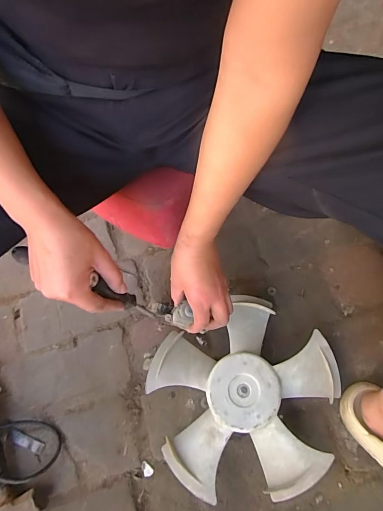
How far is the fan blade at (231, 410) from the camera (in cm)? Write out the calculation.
Opposite edges: (271, 304), (271, 500)
Physical size ≈ 32.2 cm
Apparent size = 500 - 304 = 196 px
Focal length ≈ 340 px
Distance from the camera = focal length * physical size / apparent size = 340 * 32.2 / 196 = 55.9 cm
